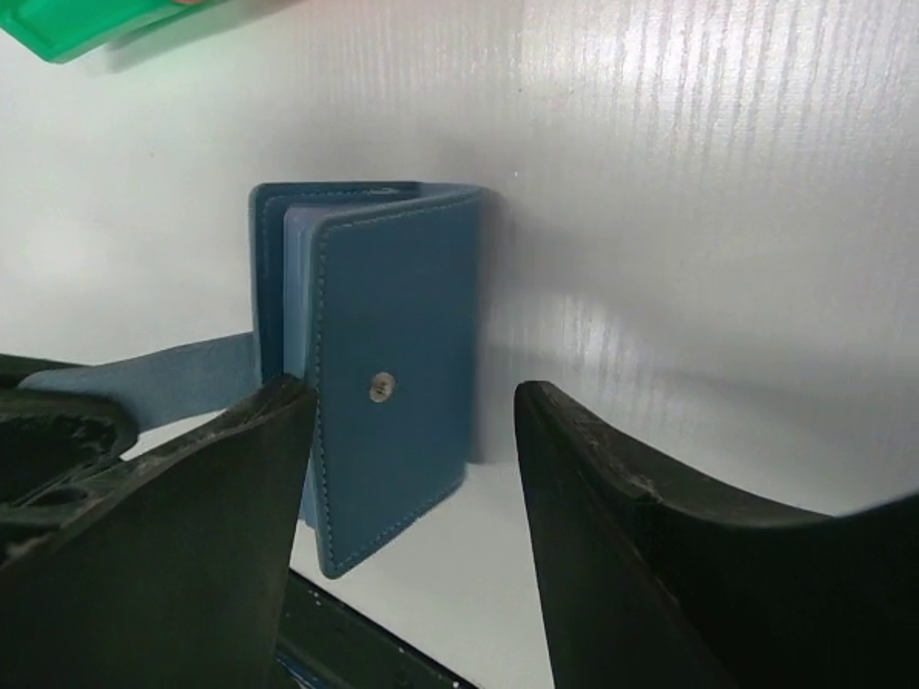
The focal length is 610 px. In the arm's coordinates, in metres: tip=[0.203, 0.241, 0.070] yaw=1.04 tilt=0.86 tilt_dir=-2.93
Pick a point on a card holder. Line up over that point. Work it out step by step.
Card holder: at (395, 366)
Where the gripper would land: (536, 330)
Gap right in the image ≈ -0.020 m
Gap up in the image ≈ -0.004 m
Image right, in the arm's axes = (cos(yaw), sin(yaw)) = (cos(1.04), sin(1.04)) = (0.506, 0.862)
Image up, in the arm's axes = (-sin(yaw), cos(yaw)) = (-0.862, 0.506)
Move = gap right × image right + gap up × image up = -0.020 × (0.506, 0.862) + (-0.004) × (-0.862, 0.506) = (-0.007, -0.019) m
New position = tip + move = (0.203, 0.241) + (-0.007, -0.019) = (0.196, 0.222) m
Length of the move = √((-0.007)² + (-0.019)²) = 0.02025 m
Lined up before the move (within 0.02 m)? 0.02025 ≥ 0.02, so no
